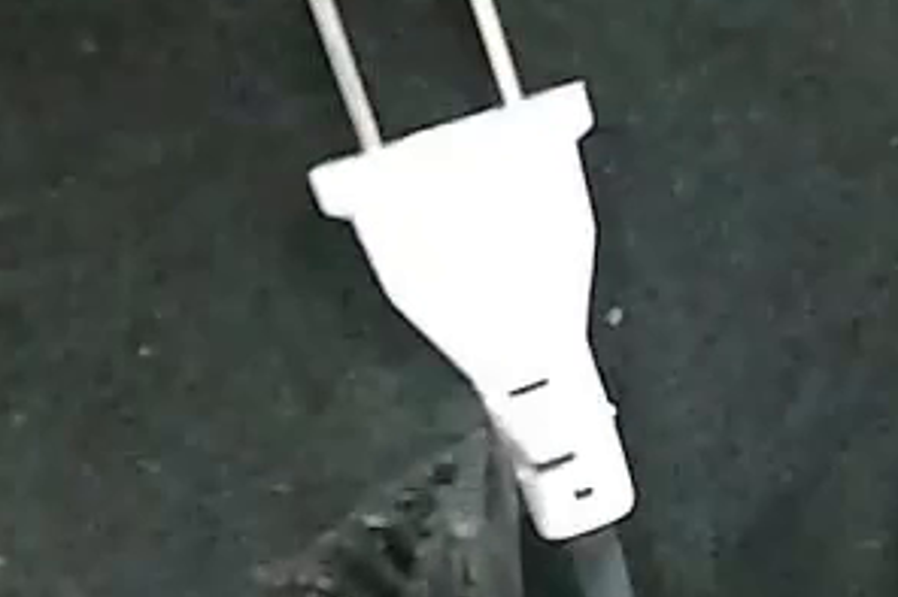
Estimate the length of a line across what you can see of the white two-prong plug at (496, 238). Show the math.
Actual size: about 1.9 cm
Opposite edges: (364, 253), (593, 227)
Apparent size = sqrt((593 - 364)^2 + (253 - 227)^2) = 230 px
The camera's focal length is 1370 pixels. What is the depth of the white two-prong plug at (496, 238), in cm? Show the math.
Depth = focal length * actual size / apparent size = 1370 * 1.9 / 230 = 11.3 cm
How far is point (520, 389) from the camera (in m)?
0.118
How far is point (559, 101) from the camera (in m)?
0.118
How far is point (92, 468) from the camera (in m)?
0.128
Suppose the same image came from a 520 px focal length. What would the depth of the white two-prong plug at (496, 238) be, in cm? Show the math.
Depth = focal length * actual size / apparent size = 520 * 1.9 / 230 = 4.3 cm
